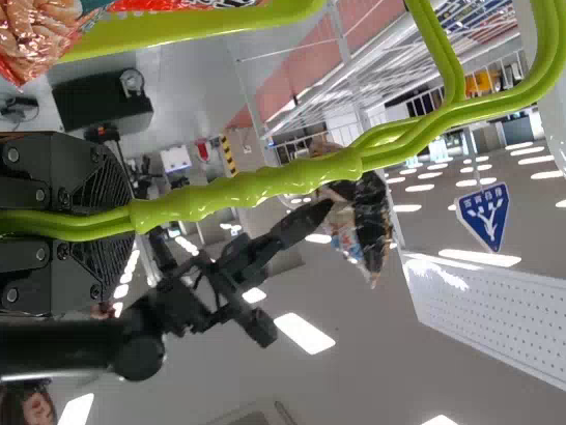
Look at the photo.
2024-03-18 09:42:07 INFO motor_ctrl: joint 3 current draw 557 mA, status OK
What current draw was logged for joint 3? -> 557 mA
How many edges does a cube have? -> A cube has 12 edges.
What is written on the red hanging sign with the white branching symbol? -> That sign is blue rather than red, and its small lettering isn't clear enough to read.
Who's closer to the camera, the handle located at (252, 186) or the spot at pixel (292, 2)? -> The handle located at (252, 186).
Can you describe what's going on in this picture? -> The view is tilted and looks up toward the ceiling of a bright indoor space with many rectangular lights. Glossy yellow-green tubing crosses the frame, with a black robotic arm near a shiny package behind it. White shelving, a perforated white panel and a blue sign are on the right, and part of a person's face shows at the lower left.
